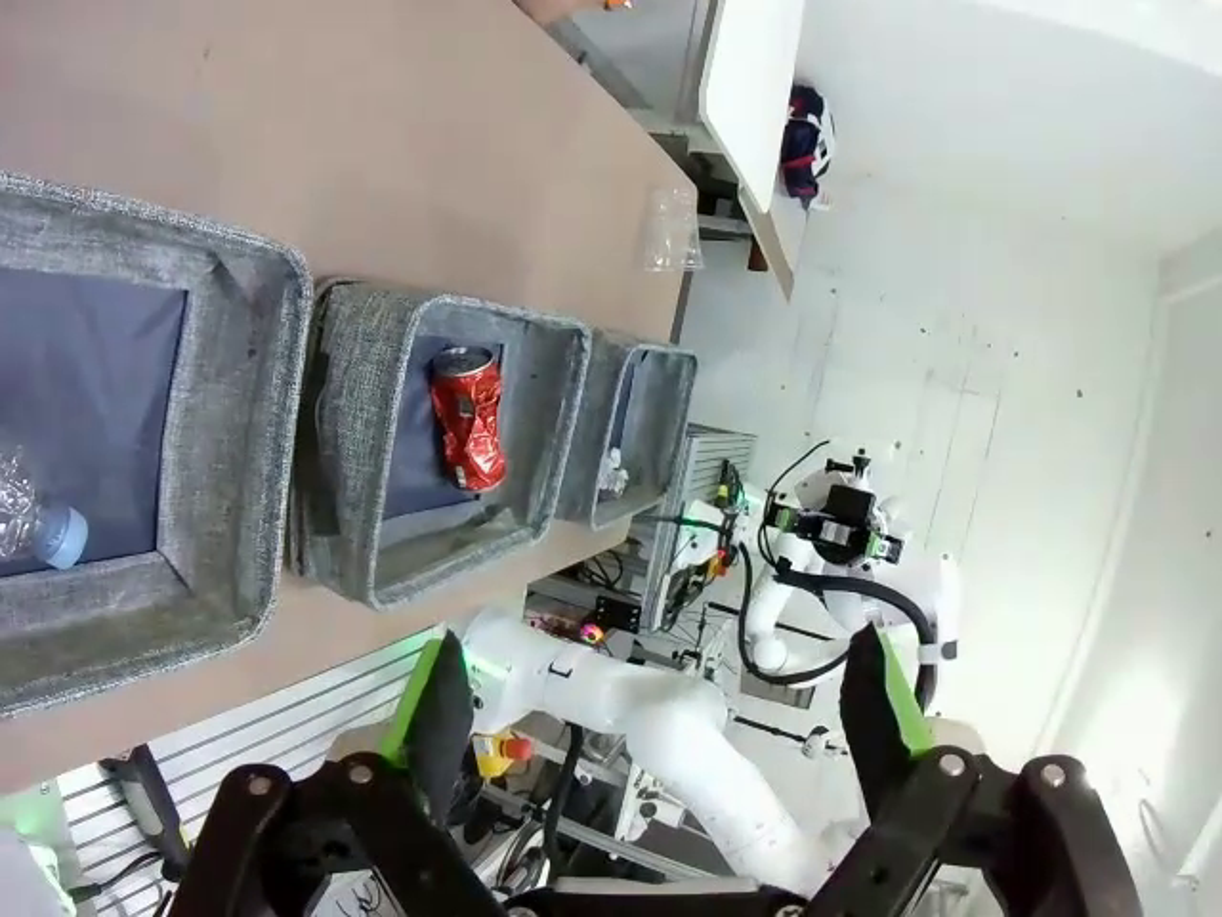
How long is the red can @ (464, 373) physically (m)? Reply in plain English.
The length of the red can @ (464, 373) is about 0.125 m.
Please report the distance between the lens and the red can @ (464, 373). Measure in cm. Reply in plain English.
In camera coordinates, the red can @ (464, 373) has a depth of 54.3 cm.
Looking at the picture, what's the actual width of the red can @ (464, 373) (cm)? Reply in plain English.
The physical width of the red can @ (464, 373) comes out to 5.2 cm.
